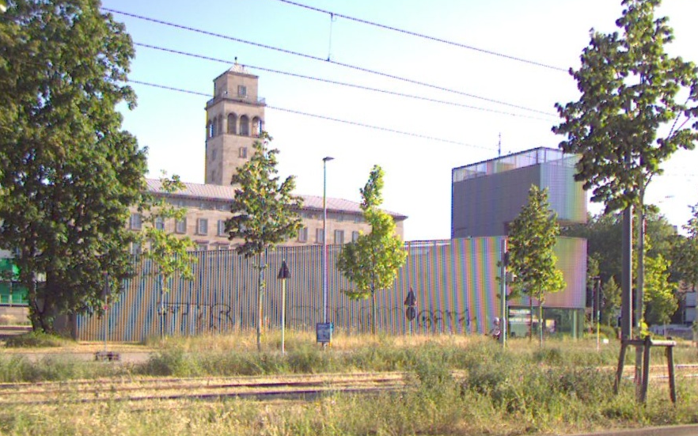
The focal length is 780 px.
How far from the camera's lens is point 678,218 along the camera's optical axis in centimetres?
3338

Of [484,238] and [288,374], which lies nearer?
[288,374]

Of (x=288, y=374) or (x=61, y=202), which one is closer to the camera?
(x=288, y=374)

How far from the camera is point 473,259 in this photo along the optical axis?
53858mm

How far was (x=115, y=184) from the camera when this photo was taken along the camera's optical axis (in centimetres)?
3414

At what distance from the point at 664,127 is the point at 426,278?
3989cm

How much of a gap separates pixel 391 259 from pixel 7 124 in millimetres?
19726

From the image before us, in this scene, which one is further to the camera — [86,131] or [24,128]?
[86,131]

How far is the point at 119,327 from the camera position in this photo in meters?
40.0

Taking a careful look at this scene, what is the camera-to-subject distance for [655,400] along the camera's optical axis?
11341 millimetres

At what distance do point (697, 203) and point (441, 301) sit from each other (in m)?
21.0

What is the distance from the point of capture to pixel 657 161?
11.6 metres

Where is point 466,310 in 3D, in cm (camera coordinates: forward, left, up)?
(5319, -779, -603)

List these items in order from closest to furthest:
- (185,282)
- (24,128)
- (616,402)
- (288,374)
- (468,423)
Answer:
(468,423), (616,402), (288,374), (24,128), (185,282)

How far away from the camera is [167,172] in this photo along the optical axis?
34201mm

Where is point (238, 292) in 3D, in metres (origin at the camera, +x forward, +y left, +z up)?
(44.04, 6.35, -4.06)

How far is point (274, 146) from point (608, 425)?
1337cm

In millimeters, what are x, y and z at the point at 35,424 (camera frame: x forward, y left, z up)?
(7676, 3279, -2055)

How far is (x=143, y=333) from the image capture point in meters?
35.0

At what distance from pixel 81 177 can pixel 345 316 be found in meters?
20.1

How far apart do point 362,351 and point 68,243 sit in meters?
17.8

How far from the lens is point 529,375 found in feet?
38.0

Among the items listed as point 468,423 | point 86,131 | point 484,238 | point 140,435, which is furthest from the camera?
point 484,238
